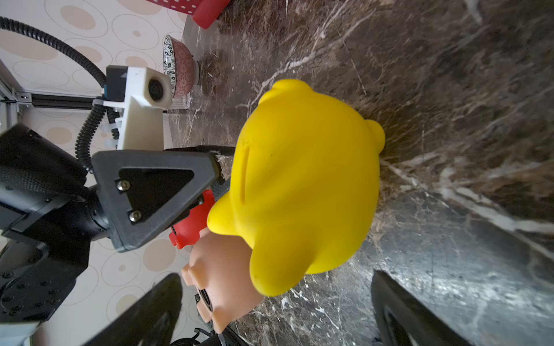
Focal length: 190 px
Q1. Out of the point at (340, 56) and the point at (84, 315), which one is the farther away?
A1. The point at (84, 315) is more distant.

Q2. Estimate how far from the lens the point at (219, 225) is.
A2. I'd estimate 13.3 cm.

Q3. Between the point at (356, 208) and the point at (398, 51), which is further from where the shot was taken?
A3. It's the point at (398, 51).

